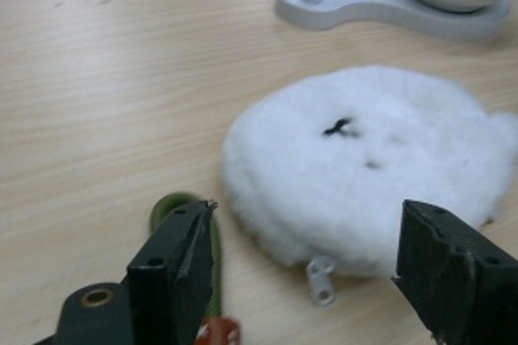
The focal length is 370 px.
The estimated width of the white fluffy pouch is 13.3 cm.
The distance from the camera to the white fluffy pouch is 18.4 cm.
